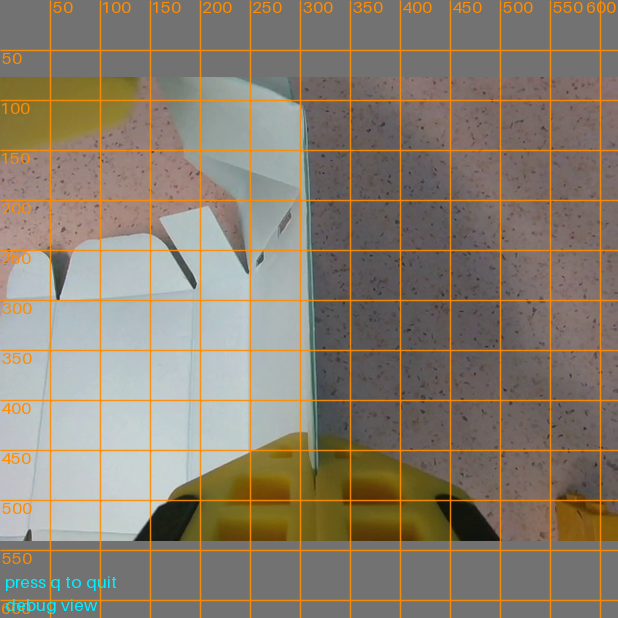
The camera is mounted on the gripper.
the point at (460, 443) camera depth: 23.3 centimetres.
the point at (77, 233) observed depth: 26.8 centimetres.
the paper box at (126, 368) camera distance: 23.7 centimetres.
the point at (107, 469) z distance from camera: 22.5 centimetres.
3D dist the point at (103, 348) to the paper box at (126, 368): 2.1 centimetres.
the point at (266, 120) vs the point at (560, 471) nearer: The point at (266, 120).
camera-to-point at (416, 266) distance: 25.9 centimetres.
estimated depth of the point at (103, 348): 24.0 centimetres.
